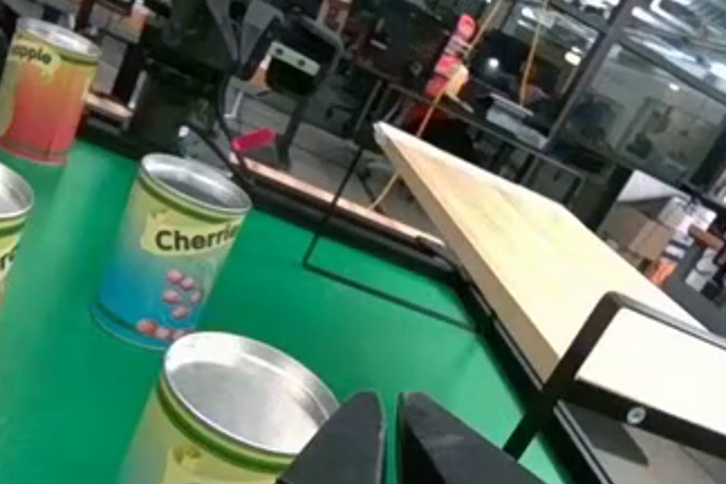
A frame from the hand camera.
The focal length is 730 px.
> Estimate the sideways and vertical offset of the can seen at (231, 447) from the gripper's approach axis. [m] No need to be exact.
0.04 metres to the left; 0.07 metres down
